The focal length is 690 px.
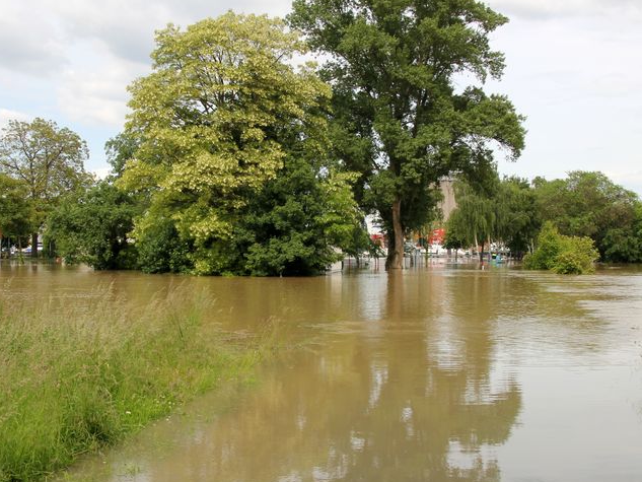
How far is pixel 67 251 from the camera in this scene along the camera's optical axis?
4864cm

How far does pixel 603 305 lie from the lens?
73.9ft

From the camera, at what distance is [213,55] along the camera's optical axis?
35.0 metres

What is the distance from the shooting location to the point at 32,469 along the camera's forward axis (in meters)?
6.09

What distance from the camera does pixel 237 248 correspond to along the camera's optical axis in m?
36.7

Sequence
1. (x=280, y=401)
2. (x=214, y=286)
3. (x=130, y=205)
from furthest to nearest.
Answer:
1. (x=130, y=205)
2. (x=214, y=286)
3. (x=280, y=401)

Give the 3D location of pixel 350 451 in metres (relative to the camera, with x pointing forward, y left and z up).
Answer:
(6.95, -0.30, -2.13)

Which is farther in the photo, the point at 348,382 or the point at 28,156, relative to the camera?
the point at 28,156

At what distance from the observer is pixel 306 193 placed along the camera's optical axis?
3696 cm

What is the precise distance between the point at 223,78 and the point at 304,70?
5.35 meters

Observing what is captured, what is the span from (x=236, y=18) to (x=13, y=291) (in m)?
18.0

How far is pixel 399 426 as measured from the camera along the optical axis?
7.84 meters

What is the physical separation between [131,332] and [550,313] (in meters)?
14.5

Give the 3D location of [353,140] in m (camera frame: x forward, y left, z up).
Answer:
(40.37, -1.89, 5.88)

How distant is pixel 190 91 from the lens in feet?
115

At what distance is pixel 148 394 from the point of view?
8678mm

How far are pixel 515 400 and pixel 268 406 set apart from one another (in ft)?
10.8

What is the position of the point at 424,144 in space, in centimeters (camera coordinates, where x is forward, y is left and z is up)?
(3825, -572, 533)

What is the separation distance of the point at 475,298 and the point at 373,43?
18922mm

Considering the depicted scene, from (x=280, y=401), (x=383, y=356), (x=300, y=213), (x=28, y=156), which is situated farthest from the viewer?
(x=28, y=156)

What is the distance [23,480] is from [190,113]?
3224 cm

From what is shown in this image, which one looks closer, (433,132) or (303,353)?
(303,353)

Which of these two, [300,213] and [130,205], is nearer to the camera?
[300,213]
